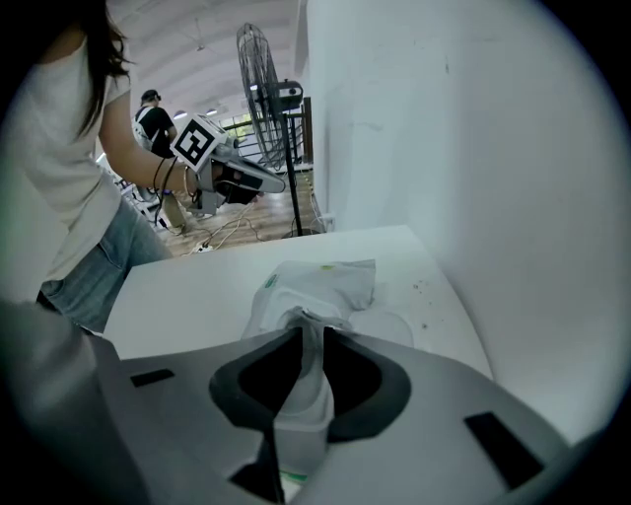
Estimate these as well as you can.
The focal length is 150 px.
[INFO] point <202, 245> depth value: 47 inches
[INFO] the wipe pack at <324, 280> depth (from camera): 5 inches
[INFO] point <204, 318> camera distance: 6 inches
[INFO] point <449, 321> depth value: 5 inches
[INFO] depth at point <248, 208>: 61 inches
[INFO] depth of point <436, 283>: 6 inches
